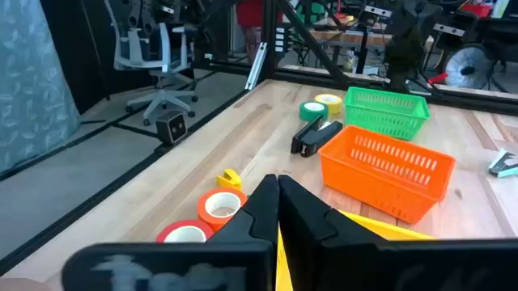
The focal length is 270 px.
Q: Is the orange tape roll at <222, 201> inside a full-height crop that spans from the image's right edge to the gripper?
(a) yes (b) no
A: (b)
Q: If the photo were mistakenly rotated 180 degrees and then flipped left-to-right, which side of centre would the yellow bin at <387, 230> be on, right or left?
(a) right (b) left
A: (a)
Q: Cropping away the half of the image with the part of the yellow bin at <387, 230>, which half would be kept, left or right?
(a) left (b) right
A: (a)
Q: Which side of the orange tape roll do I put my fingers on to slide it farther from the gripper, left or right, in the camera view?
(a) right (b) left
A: (a)
